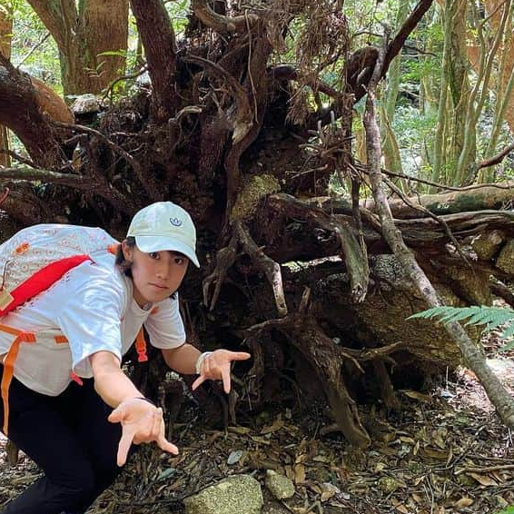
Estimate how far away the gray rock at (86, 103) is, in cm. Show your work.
Edges: (69, 105), (102, 101)
True size ≈ 22.7 cm
Size in pixels = √((102 − 69)² + (105 − 101)²) = 33 px
Focal length ≈ 560 px
Depth = focal length × true size ÷ size in pixels = 560 × 22.7 ÷ 33 = 385.2 cm
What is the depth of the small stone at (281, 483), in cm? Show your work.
Edges: (277, 471), (277, 500)
True size ≈ 14.8 cm
Size in pixels = 500 − 471 = 29 px
Depth = focal length × true size ÷ size in pixels = 560 × 14.8 ÷ 29 = 285.8 cm
